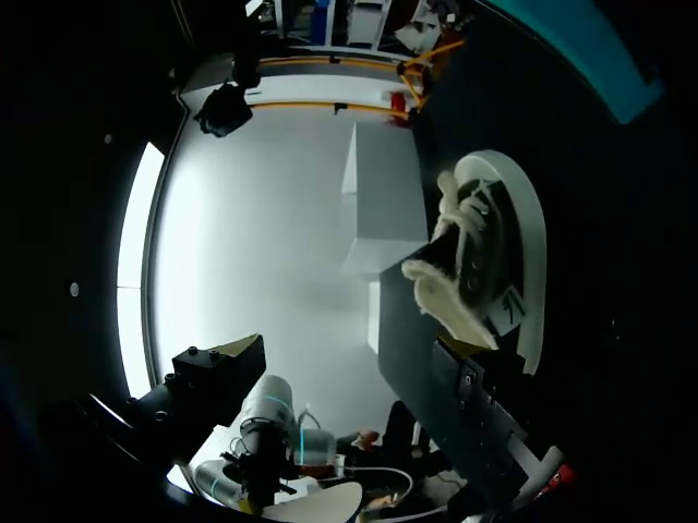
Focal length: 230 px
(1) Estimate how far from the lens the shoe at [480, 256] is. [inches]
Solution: 6.4 inches
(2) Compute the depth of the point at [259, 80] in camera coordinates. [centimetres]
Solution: 138.7 centimetres
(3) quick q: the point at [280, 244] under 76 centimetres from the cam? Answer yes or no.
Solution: no
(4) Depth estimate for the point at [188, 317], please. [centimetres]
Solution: 145.2 centimetres
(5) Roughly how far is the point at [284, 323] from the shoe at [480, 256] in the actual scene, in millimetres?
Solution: 1561 millimetres
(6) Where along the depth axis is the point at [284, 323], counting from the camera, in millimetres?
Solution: 1542 millimetres
